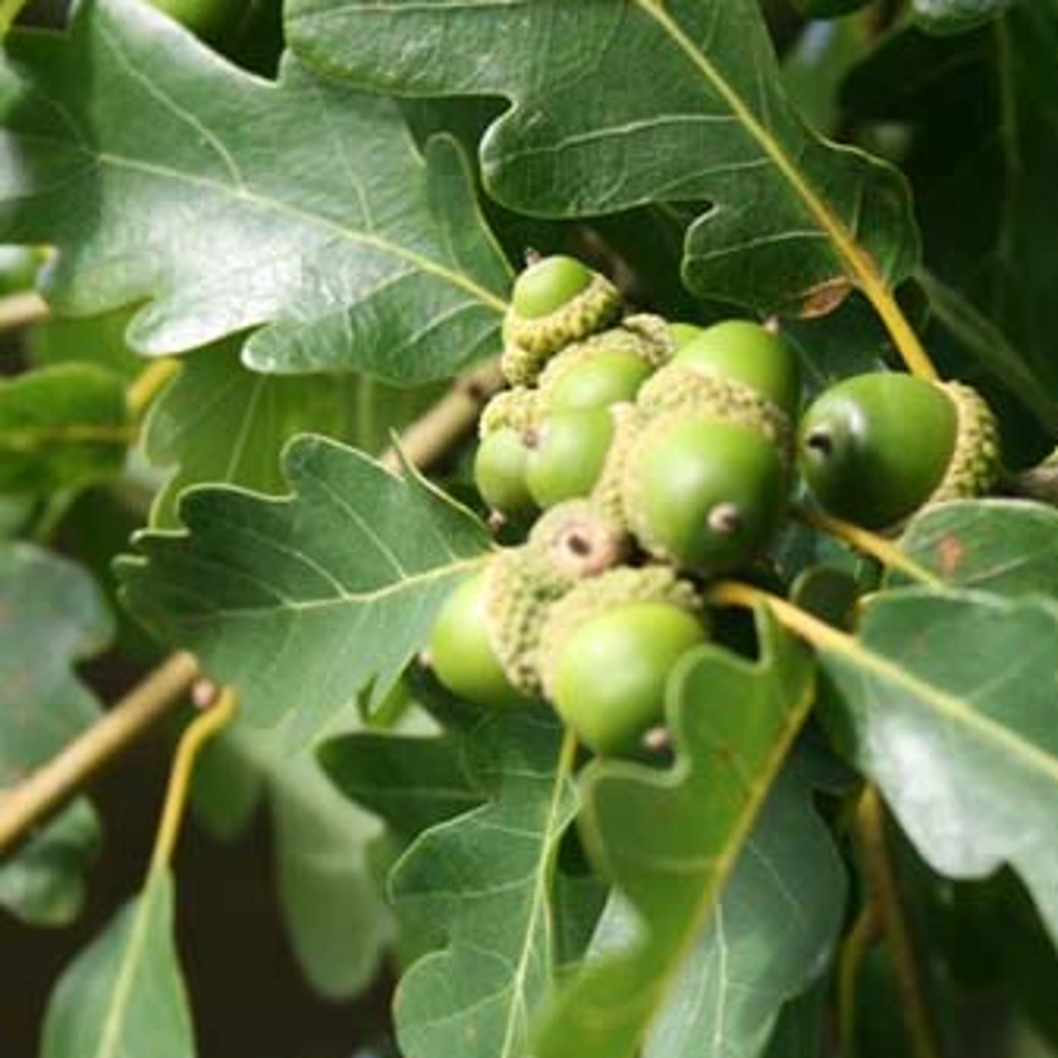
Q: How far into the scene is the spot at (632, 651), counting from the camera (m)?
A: ~0.365 metres
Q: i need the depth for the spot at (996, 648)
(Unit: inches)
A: ~14.2 inches
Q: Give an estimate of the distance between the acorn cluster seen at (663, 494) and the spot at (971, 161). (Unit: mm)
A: ~179 millimetres
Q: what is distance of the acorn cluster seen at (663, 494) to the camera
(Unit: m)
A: ~0.370 metres
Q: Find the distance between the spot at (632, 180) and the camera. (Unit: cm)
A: ~42.4 centimetres
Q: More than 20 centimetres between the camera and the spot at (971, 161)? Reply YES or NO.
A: YES
